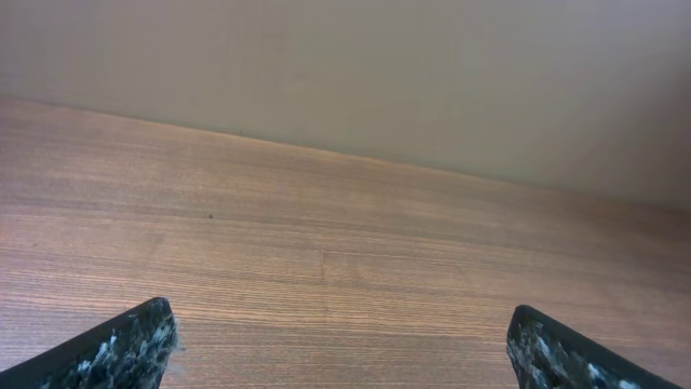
How much distance separates the camera from pixel column 270, row 128? Round it. Roughly 0.61 metres.
How much distance separates the camera from pixel column 288, row 303? Round it. Roughly 0.32 metres.
How much distance separates the camera from pixel column 603, row 128? Round it. Roughly 0.69 metres.
How much distance separates the camera from pixel column 193, row 237? Round it. Roughly 0.36 metres.
How much distance separates the camera from pixel column 36, row 152? Round it. Roughly 0.42 metres.
